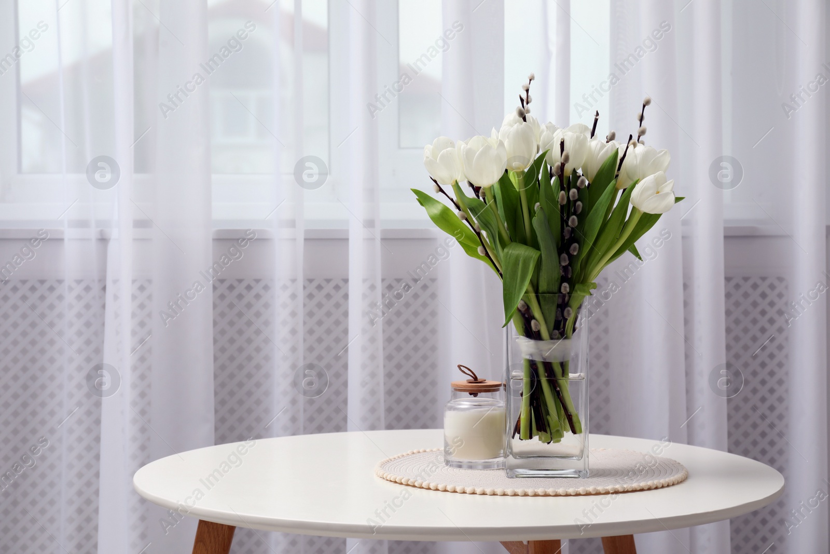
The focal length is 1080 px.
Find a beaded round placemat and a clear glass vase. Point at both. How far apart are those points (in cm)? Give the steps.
Beaded round placemat: at (499, 483), depth ≈ 125.4 cm
Clear glass vase: at (548, 396), depth ≈ 126.7 cm
Difference across the image ≈ 11.6 cm
Depth difference = 126.7 - 125.4 = 1.3 cm
Distance = √(difference across the image² + depth difference²) = √(11.6² + 1.3²) = 11.7 cm
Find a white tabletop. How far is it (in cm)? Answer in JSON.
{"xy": [422, 514], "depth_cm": 114.8}
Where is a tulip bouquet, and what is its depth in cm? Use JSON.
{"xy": [547, 228], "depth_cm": 126.6}
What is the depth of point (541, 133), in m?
1.311
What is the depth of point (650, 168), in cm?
129.7
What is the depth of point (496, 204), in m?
1.312
